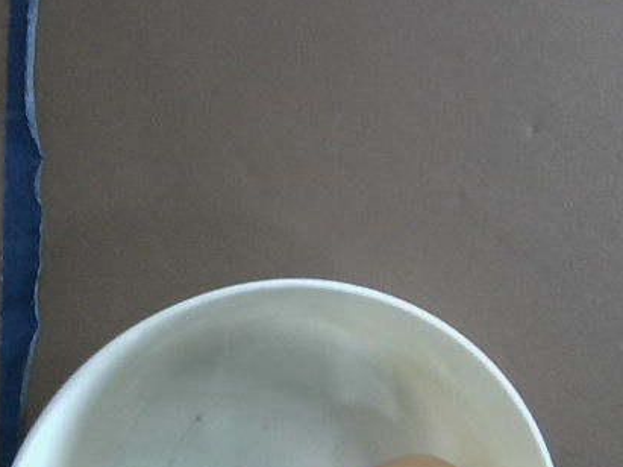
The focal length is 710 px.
Q: What's the camera's distance to pixel 46,122? [meters] A rough figure will do. Just the number.
A: 0.19
Q: How far off is pixel 363,181 from pixel 611,338? [meters] A rough figure will do. Just the number.
A: 0.09
Q: What's the z-distance of pixel 611,338 from the camera? [meters] A rough figure will do. Just the number.
A: 0.21
Q: Determine the distance from pixel 147,272 to pixel 46,122. [meters] A rough figure will do. Just the number.
A: 0.05
Q: How far away from the viewer does pixel 106,76 sit? [meters] A rough figure will do. Just the number.
A: 0.19
Q: What distance is pixel 363,181 from the camera at? [meters] A rough figure will do. Just the number.
A: 0.20
